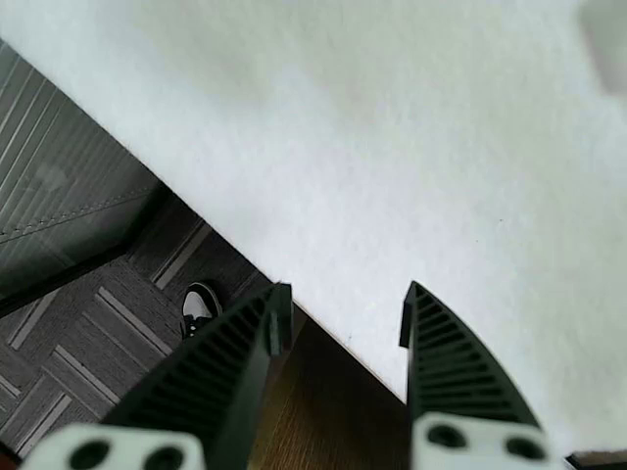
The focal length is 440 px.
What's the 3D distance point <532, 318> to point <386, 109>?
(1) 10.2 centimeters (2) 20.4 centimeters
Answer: (1) 10.2 centimeters
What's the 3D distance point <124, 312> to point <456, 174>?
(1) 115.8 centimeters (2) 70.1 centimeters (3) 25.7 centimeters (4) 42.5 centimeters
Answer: (1) 115.8 centimeters
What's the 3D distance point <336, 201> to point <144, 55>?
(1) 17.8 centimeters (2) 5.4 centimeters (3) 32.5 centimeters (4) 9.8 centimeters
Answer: (4) 9.8 centimeters
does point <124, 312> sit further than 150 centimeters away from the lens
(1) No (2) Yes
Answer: (1) No
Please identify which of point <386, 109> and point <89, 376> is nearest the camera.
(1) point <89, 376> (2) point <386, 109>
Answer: (2) point <386, 109>
